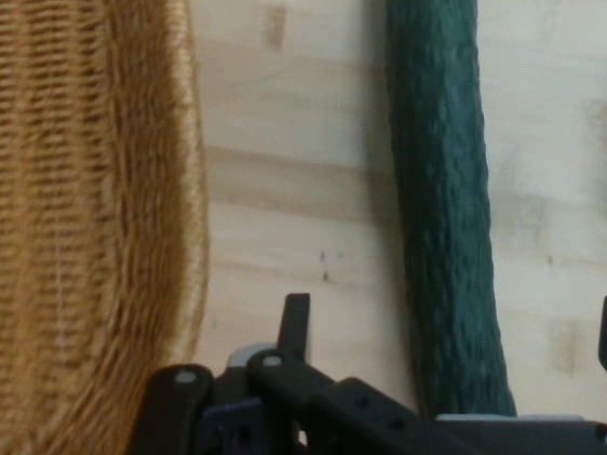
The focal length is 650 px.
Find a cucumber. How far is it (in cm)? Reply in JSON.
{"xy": [442, 185], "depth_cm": 25.4}
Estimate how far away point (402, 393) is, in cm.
26.5
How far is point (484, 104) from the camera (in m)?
0.288
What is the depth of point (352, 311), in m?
0.270
